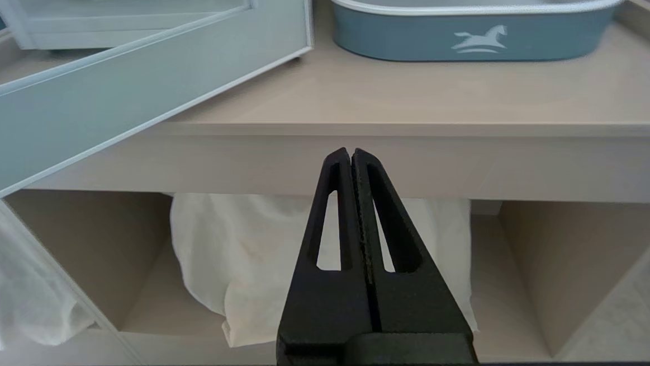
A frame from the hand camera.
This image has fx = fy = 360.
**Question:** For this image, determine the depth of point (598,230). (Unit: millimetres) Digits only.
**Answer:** 529

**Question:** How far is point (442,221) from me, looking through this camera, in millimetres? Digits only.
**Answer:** 569

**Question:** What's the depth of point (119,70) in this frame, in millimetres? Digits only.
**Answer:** 284

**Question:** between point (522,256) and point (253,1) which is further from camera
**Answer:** point (522,256)

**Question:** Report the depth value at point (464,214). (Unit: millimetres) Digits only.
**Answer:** 596

